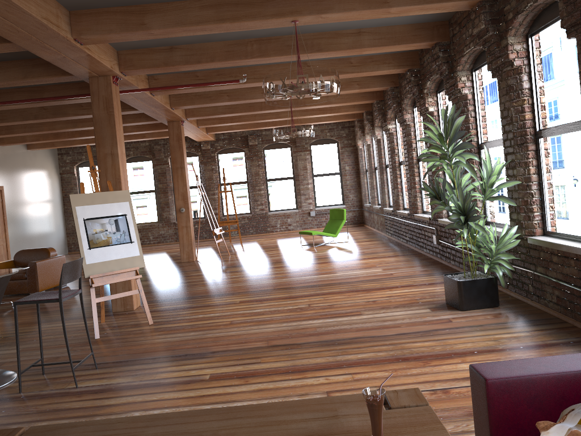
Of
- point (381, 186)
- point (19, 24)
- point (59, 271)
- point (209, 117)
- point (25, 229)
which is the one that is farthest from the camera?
point (25, 229)

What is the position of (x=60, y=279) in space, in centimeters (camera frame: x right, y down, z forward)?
(-180, 67, 395)

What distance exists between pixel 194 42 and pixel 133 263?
114 inches

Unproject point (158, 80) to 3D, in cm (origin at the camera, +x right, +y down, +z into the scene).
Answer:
(-210, -182, 800)

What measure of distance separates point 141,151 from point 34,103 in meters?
7.75

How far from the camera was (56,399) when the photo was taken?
3.74 metres

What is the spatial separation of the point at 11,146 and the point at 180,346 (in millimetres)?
10631

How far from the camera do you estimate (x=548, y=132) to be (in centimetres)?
478

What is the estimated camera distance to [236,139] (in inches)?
620

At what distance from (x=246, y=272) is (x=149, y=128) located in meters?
5.42

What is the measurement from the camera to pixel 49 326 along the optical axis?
20.1 ft

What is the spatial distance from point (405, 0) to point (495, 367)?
407cm

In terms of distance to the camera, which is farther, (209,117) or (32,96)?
(209,117)

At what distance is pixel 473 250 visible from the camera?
5414mm

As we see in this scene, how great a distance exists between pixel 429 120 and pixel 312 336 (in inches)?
182

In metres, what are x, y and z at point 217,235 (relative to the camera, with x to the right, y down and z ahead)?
(-2.31, 1.29, 15.83)

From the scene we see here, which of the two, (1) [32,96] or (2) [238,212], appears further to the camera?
(2) [238,212]

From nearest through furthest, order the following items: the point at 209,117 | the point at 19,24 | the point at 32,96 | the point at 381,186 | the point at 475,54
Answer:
the point at 19,24 < the point at 475,54 < the point at 32,96 < the point at 209,117 < the point at 381,186

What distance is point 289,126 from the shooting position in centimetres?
921

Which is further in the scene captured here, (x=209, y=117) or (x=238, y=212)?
(x=238, y=212)

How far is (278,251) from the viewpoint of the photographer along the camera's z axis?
11.3 meters

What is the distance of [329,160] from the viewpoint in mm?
16009

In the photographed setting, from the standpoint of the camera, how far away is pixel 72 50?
5.35 meters
